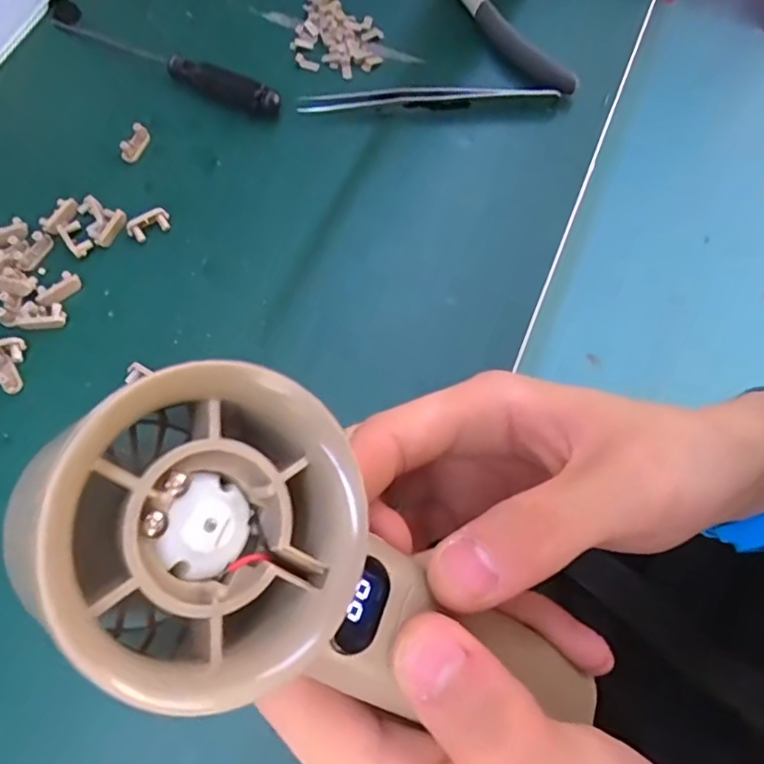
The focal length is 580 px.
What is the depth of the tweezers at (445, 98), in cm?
29.1
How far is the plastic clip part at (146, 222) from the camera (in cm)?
26.6
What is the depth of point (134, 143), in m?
0.276
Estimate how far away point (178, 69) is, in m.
0.286
